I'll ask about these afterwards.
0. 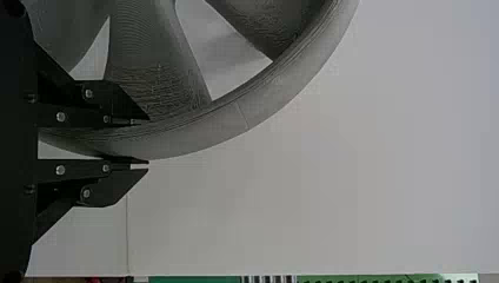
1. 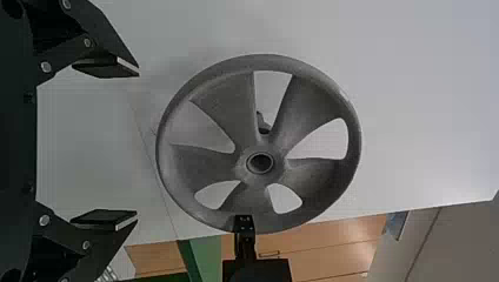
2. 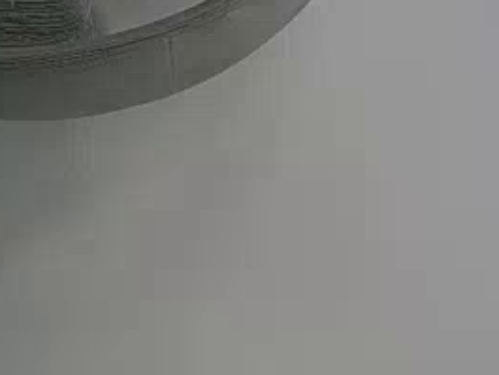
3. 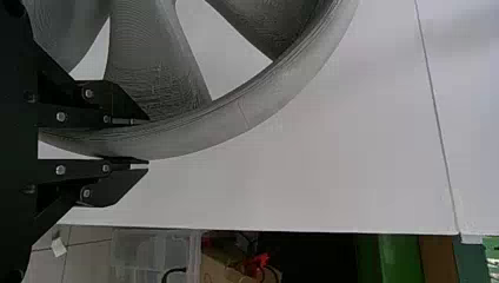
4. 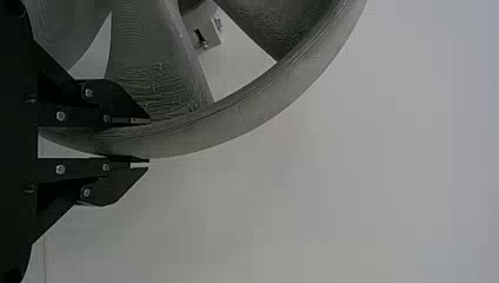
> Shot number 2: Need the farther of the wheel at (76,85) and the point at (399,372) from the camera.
the point at (399,372)
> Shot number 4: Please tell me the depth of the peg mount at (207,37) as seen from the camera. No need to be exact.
0.25 m
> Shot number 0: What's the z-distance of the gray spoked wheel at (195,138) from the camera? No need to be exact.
0.12 m
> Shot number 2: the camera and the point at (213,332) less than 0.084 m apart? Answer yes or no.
no
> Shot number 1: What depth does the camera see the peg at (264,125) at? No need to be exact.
0.39 m
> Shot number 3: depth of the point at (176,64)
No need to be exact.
0.15 m
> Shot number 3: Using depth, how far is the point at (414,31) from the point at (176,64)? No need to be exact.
0.37 m
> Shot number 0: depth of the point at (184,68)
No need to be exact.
0.15 m
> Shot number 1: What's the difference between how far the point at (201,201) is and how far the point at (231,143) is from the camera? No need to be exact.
0.07 m
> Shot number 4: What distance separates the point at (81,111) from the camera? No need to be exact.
0.10 m
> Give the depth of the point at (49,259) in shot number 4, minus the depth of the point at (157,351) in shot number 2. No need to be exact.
0.06 m
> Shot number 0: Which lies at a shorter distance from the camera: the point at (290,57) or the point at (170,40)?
the point at (290,57)
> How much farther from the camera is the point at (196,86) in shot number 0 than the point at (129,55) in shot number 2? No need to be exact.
0.04 m
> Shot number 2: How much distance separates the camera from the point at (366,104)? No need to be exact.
0.23 m
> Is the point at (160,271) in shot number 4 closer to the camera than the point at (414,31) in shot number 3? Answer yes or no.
yes
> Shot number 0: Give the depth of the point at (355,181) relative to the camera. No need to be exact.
0.30 m
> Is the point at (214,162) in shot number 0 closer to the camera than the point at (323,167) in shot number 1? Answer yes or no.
yes
